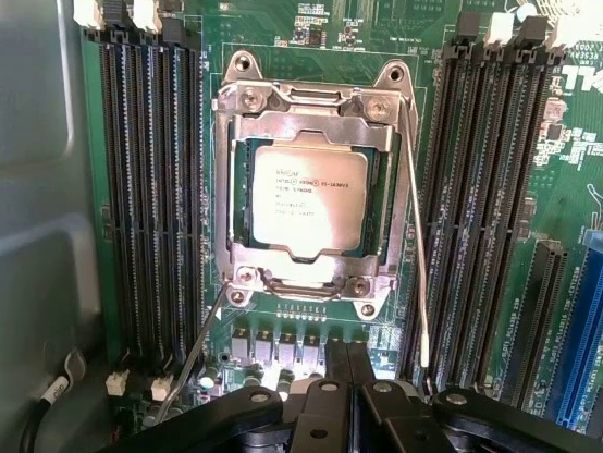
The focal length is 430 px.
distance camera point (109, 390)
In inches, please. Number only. 7.3
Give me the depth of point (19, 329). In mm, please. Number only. 151
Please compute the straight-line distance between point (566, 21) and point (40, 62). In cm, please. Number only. 17.1
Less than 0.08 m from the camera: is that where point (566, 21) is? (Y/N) N.
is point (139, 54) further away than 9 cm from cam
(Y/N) Y.
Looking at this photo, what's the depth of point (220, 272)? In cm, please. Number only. 18.1
